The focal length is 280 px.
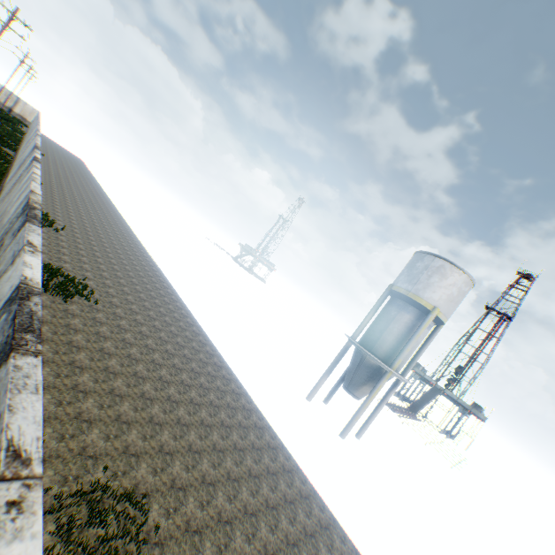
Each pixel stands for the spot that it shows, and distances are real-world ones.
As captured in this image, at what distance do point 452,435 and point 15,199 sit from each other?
71.2 m

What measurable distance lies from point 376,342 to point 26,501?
61.5ft

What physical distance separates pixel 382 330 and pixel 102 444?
52.8ft

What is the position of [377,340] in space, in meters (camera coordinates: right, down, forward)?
(6.51, 4.11, 18.35)

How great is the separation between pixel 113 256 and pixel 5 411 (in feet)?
65.2

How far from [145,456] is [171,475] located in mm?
827

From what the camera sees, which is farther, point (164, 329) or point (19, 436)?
point (164, 329)

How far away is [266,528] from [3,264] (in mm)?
8617

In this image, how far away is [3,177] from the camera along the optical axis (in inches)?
716

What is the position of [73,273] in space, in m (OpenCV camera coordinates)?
(-9.59, -0.17, 13.31)

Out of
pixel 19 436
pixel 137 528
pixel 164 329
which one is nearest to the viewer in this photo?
pixel 19 436

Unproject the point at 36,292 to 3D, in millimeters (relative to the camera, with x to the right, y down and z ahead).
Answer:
(-2811, 174, 3299)

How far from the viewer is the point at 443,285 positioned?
1740cm

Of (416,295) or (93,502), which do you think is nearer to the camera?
(93,502)

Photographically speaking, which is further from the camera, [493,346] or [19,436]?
[493,346]

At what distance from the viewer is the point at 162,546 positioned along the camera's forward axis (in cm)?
558

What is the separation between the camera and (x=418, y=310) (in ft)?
58.7

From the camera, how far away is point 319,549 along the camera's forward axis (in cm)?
818

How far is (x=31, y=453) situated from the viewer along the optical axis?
70.3 inches

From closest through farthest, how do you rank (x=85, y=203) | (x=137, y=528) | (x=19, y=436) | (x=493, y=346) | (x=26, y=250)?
1. (x=19, y=436)
2. (x=26, y=250)
3. (x=137, y=528)
4. (x=85, y=203)
5. (x=493, y=346)

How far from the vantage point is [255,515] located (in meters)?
7.76

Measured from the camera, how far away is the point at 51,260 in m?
13.0

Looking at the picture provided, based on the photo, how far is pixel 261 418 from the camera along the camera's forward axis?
41.9 feet
